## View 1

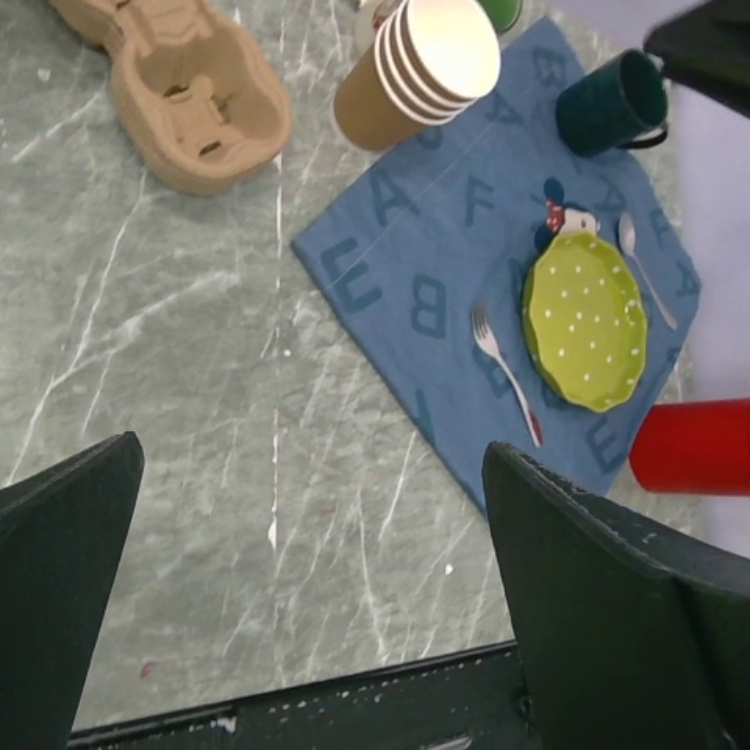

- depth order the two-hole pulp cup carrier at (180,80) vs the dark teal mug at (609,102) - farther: the dark teal mug
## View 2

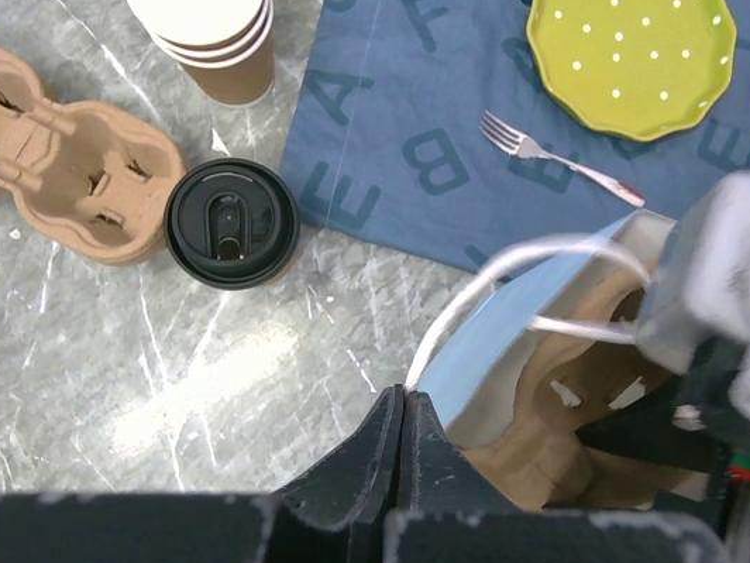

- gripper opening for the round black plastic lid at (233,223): 8.8 centimeters
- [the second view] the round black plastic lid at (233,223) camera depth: 36.2 centimeters
